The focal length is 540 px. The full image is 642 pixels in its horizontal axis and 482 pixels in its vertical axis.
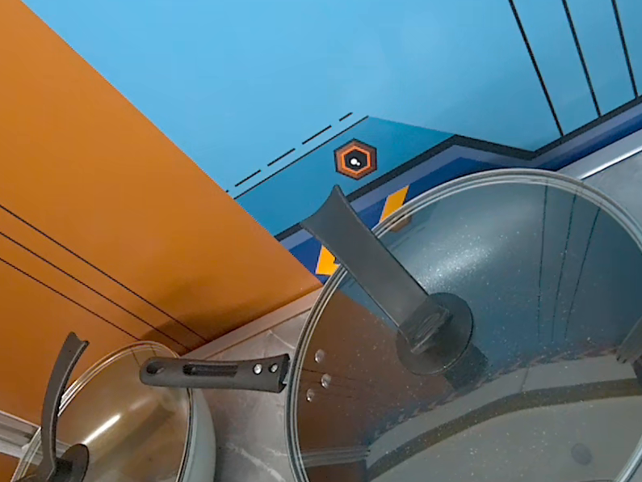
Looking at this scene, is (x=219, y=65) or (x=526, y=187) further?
(x=219, y=65)

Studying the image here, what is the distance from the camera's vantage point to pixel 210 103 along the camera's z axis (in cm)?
53.2

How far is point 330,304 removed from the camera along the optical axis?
0.514 meters

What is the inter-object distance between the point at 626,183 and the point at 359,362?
291 mm

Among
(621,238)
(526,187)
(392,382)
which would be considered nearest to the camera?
(621,238)

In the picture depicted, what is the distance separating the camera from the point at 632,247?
354 mm

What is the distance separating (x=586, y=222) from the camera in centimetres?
39.5

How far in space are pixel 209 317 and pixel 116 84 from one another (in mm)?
317

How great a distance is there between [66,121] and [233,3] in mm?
196

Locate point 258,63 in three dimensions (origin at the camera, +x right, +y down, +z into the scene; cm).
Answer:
(-5.0, -13.9, 50.5)

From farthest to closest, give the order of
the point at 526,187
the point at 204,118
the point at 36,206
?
the point at 36,206
the point at 204,118
the point at 526,187

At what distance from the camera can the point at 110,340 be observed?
784 mm

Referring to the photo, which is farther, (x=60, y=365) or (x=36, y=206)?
(x=36, y=206)

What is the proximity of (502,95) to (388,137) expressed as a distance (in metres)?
0.115

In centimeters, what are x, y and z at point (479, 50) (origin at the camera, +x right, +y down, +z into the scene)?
(14.2, -15.3, 48.8)

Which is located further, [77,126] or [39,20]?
[77,126]

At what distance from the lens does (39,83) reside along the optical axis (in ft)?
1.726

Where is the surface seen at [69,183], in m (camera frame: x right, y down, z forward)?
(-0.249, -0.048, 0.599)

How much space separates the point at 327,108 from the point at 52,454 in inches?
16.21

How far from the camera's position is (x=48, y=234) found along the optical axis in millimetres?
650

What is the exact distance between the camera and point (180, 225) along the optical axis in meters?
0.636

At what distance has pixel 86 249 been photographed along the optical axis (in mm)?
665

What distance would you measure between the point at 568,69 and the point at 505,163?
0.104 metres
